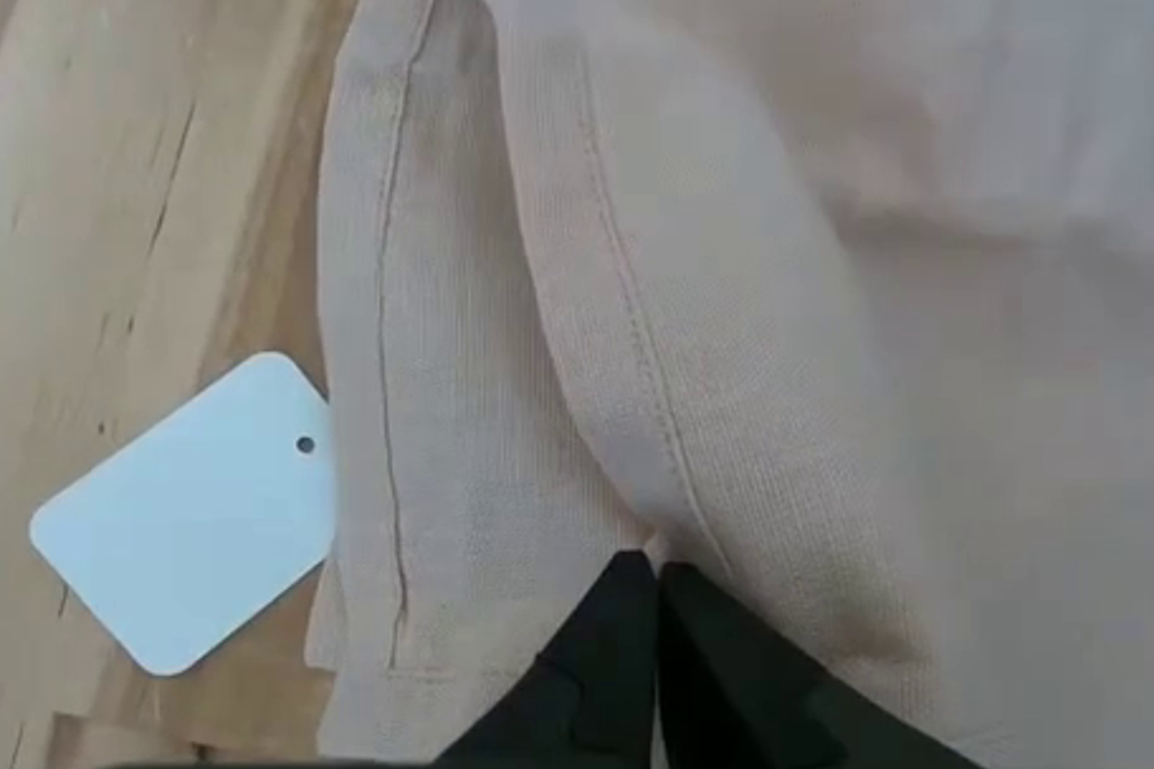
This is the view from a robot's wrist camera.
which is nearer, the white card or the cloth The cloth
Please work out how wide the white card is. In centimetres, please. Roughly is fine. 5 cm
